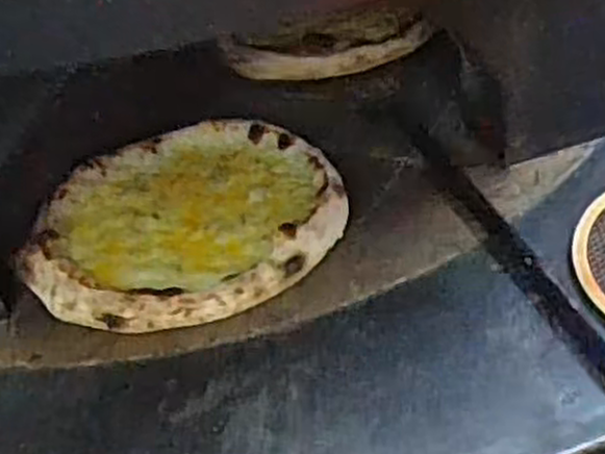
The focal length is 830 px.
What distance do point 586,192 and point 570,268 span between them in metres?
0.122

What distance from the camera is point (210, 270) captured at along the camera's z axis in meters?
0.697

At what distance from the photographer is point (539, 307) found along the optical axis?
60.2 cm

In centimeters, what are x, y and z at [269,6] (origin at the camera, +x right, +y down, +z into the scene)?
(-1.5, -9.8, 37.0)

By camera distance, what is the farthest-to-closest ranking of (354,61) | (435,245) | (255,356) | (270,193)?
(354,61) → (270,193) → (435,245) → (255,356)

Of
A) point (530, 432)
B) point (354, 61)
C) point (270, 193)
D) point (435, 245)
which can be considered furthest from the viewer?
point (354, 61)

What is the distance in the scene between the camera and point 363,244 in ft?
2.298

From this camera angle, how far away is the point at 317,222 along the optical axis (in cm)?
69.2

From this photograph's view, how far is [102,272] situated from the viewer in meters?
0.694

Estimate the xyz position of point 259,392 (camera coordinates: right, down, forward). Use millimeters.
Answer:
(-30, 117, 591)

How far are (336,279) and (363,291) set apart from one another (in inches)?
1.04

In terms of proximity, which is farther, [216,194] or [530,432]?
[216,194]

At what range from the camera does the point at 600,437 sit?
516 mm

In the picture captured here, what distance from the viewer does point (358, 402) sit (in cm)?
57.1

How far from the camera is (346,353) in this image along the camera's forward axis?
606mm

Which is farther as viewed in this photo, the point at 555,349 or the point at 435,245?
the point at 435,245

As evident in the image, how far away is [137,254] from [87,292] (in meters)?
0.067

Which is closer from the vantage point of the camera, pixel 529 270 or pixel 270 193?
pixel 529 270

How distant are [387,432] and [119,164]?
1.398 feet

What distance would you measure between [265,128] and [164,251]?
18.7 cm

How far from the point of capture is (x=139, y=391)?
23.92 inches

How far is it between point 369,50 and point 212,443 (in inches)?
21.44

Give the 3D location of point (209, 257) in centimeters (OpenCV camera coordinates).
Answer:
(-7.9, 2.6, 70.9)
